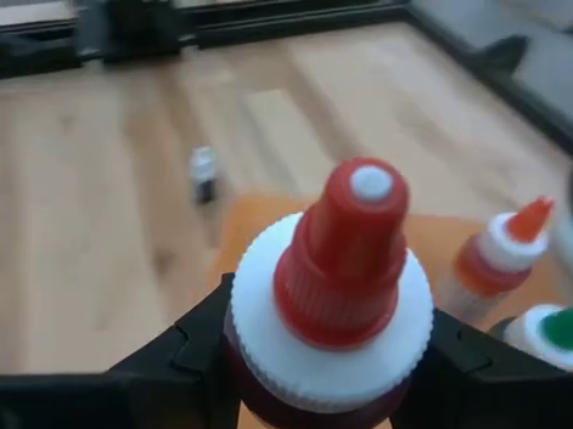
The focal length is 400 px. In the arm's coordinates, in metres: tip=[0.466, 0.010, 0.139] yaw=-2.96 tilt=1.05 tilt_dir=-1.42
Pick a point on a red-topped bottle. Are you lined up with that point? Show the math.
Red-topped bottle: pixel (336, 303)
Going straight down, the gripper lands at: (270, 423)
Gap right in the picture ~ -0.003 m
Gap up in the picture ~ -0.028 m (as if seen from straight overhead; perspective puts the point's pixel above the landing spot)
Picture right, in the arm's axes = (cos(yaw), sin(yaw)) = (cos(-2.96), sin(-2.96)) = (-0.984, -0.181)
Picture up, in the arm's axes = (-sin(yaw), cos(yaw)) = (0.181, -0.984)
Move = gap right * picture right + gap up * picture up = -0.003 * (-0.984, -0.181) + (-0.028) * (0.181, -0.984) = (-0.002, 0.028) m
Goal = tip + move = (0.466, 0.010) + (-0.002, 0.028) = (0.464, 0.038) m
Distance to move = sqrt((-0.002)**2 + 0.028**2) = 0.028 m
Lined up (within 0.02 m)? 0.028 >= 0.02, so no
